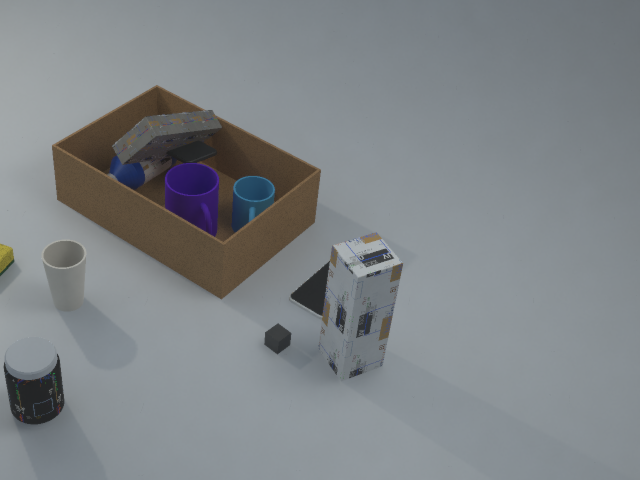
Input: am i right that the jar located at x=34, y=380 is further from camera than the spot at pixel x=149, y=85
Output: No.
Input: Okay, the spot at pixel x=391, y=72 versus the block located at x=277, y=338: which one's closer to the camera?
Output: The block located at x=277, y=338.
Input: How far back from the lens is the box located at x=359, y=305?
Output: Roughly 1.43 metres.
